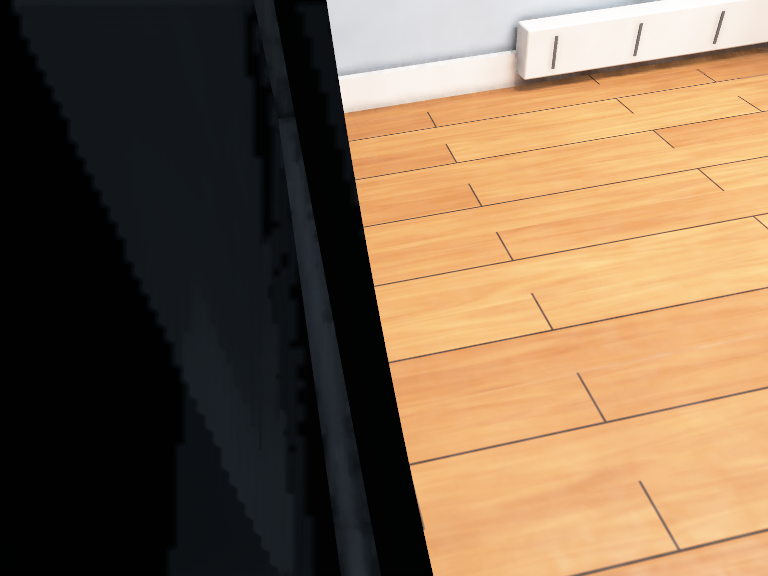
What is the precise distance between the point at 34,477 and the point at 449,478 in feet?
3.197

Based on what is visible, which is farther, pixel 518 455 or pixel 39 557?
pixel 518 455

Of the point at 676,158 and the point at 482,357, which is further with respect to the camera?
the point at 676,158

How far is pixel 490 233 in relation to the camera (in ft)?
4.992

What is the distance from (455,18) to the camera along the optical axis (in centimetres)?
199.2

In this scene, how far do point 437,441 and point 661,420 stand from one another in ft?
1.332

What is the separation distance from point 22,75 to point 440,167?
169.2 centimetres

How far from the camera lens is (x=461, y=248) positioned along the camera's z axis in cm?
148.5

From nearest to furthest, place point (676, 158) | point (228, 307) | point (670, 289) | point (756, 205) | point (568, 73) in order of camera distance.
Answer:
point (228, 307)
point (670, 289)
point (756, 205)
point (676, 158)
point (568, 73)

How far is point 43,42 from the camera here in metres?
0.150

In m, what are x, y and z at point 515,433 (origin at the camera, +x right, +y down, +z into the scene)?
(0.238, 0.263, 1.078)

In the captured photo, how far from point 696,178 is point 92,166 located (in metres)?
1.764

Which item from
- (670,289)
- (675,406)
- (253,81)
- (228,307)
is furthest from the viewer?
(670,289)

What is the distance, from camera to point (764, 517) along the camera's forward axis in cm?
93.2

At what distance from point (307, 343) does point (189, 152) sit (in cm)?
91.7

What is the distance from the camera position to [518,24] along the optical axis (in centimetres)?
202.4

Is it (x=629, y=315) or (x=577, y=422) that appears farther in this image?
(x=629, y=315)

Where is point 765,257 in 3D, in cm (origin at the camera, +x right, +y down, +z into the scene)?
(88.3, -7.1, 137.8)

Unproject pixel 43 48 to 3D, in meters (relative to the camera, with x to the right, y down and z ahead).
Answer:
(-0.085, -0.060, 0.149)

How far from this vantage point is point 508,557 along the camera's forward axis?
0.915m

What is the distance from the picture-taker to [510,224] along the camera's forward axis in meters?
1.544

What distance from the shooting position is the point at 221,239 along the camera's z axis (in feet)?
1.216

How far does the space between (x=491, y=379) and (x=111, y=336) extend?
106.7cm
